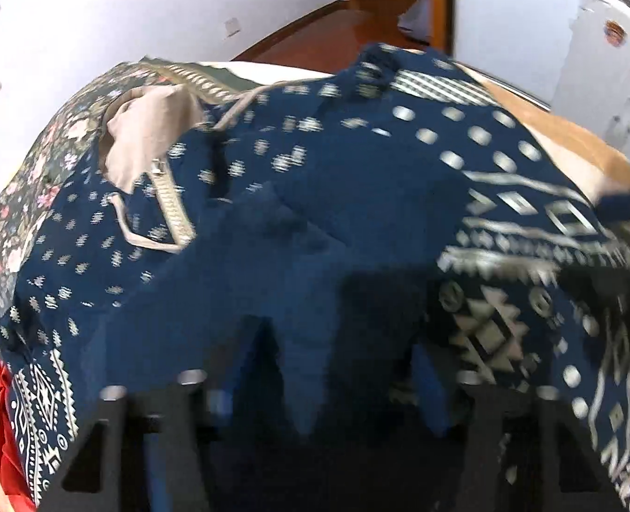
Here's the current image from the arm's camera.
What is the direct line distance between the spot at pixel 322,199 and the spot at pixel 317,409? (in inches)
approx 3.4 inches
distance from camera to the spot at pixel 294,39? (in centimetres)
Looks like 130.5 centimetres.
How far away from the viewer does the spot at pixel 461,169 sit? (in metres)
0.110 metres from the camera.
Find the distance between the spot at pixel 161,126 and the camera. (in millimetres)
Close to 186 millimetres.
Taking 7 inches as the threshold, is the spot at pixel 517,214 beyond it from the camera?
No.
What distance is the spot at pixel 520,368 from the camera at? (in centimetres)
8.7 centimetres from the camera.
